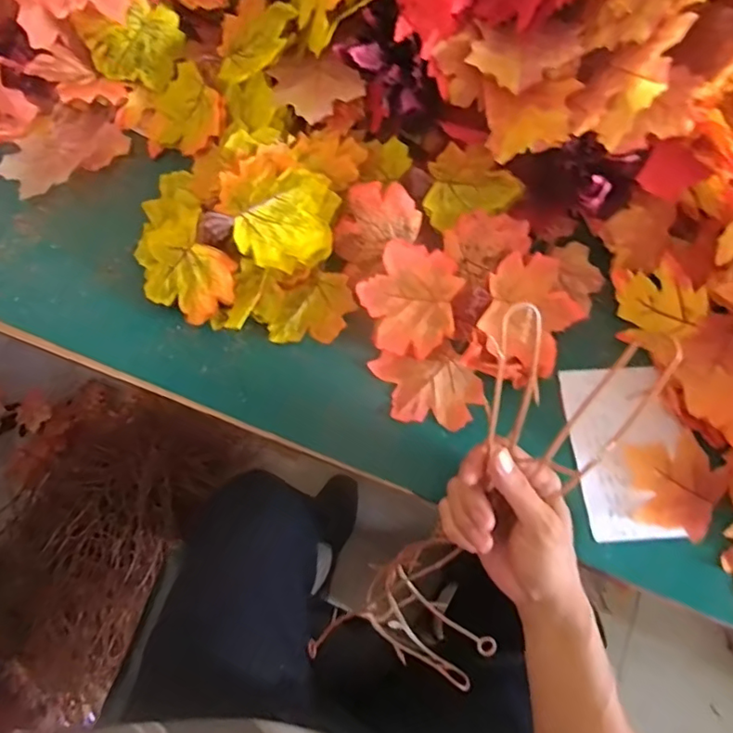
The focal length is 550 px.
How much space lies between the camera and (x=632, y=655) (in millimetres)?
1035

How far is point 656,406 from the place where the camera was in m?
0.45

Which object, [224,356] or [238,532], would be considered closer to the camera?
[224,356]

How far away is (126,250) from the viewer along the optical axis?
51.0 centimetres

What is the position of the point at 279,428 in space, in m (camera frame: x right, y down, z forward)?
(-0.078, 0.056, 0.495)

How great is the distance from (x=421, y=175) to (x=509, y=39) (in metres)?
0.13

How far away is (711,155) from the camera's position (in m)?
0.43

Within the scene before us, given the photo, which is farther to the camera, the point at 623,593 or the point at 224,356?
the point at 623,593

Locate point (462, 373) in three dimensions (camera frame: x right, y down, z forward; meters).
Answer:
(0.081, 0.006, 0.462)

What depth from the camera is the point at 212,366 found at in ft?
1.56

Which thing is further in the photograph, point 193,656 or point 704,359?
point 193,656

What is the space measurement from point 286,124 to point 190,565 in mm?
809

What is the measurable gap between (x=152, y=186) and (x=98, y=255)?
0.280ft

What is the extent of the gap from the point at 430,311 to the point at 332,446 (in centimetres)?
14.8

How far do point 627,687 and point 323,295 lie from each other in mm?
1014

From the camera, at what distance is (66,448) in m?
1.11

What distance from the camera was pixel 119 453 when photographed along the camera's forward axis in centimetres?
102.6

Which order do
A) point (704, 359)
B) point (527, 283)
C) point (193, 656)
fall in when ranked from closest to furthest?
point (704, 359)
point (527, 283)
point (193, 656)

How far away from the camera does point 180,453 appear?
101.6 centimetres

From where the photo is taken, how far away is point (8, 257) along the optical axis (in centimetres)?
50.4

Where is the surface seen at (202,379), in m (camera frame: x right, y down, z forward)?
(-0.142, 0.011, 0.477)

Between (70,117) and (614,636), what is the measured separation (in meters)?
1.19

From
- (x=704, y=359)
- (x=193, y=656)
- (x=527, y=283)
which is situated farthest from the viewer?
(x=193, y=656)
